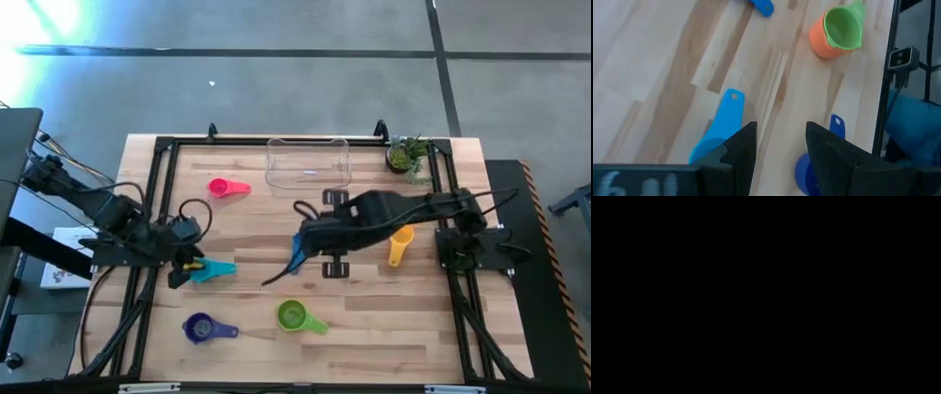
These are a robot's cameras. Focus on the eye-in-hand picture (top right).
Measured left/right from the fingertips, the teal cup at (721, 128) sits 73 mm left.
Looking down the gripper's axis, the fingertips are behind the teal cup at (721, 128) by 111 mm.
